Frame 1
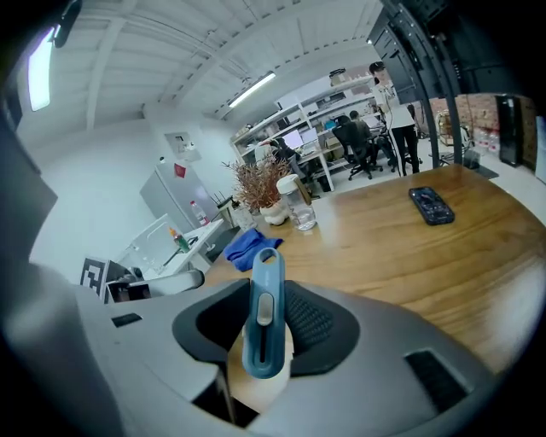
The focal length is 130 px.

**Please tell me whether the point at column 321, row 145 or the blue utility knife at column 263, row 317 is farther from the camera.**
The point at column 321, row 145

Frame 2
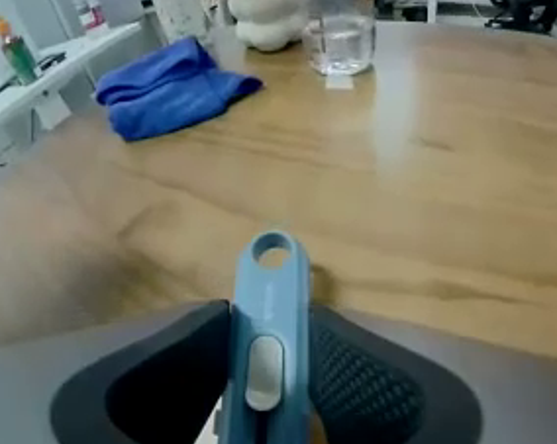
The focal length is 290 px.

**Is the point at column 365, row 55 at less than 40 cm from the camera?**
Yes

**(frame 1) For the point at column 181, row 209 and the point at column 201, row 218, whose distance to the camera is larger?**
The point at column 181, row 209

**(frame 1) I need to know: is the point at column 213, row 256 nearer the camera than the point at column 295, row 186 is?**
No

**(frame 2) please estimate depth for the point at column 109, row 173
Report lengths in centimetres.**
24.3 cm

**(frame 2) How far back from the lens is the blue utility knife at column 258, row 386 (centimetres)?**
10.9 cm

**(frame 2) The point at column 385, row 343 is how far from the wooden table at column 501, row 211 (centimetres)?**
11.8 cm

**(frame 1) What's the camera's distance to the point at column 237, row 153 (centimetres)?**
315.8 cm

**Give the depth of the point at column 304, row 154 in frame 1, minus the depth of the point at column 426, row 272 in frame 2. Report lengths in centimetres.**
212.0 cm

